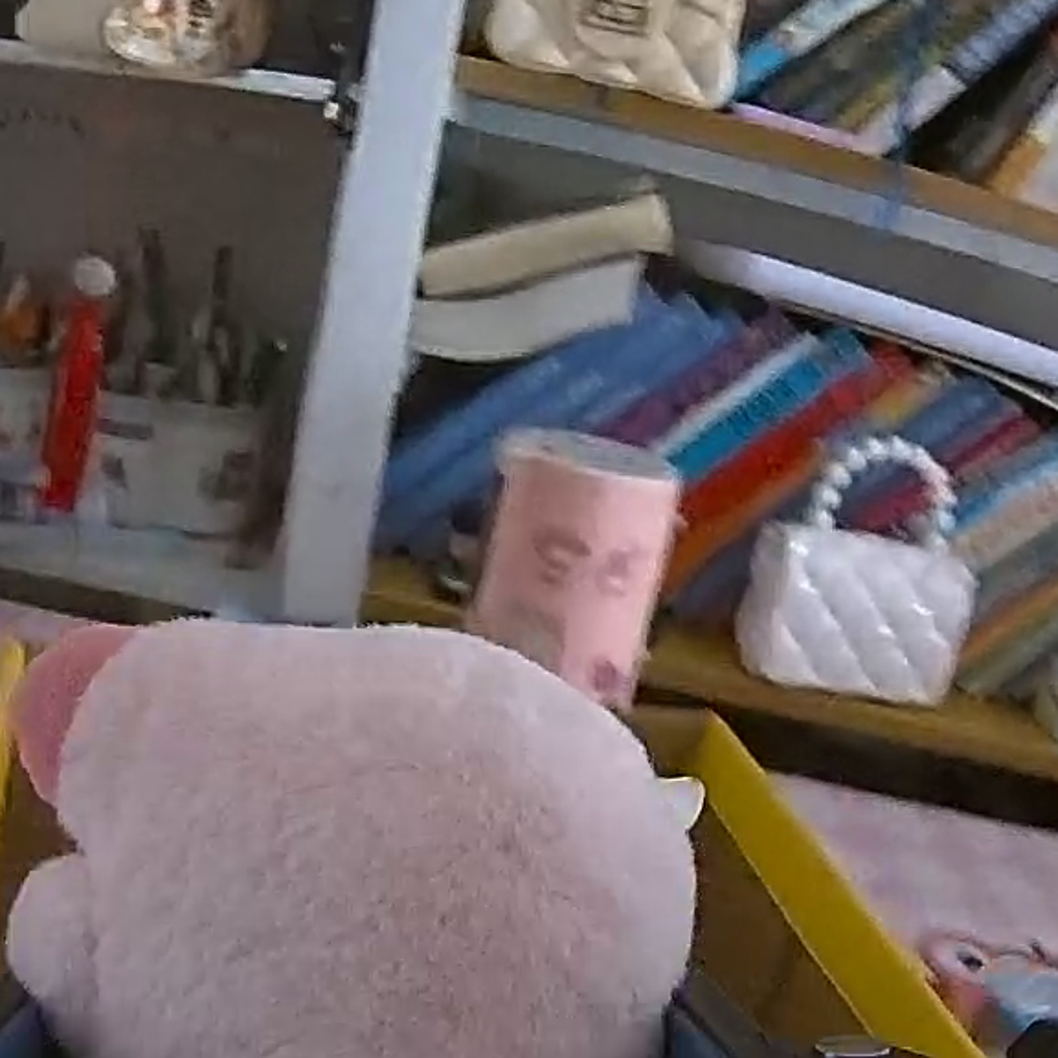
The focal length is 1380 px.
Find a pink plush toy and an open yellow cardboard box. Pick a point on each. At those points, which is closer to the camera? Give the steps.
Pink plush toy: at (355, 950), depth: about 12.3 cm
Open yellow cardboard box: at (814, 877), depth: about 37.6 cm
Comparison: 12.3 < 37.6
Closer to the camera: pink plush toy
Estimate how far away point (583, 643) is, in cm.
60.7
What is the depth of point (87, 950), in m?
0.13
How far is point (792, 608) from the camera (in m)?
0.71
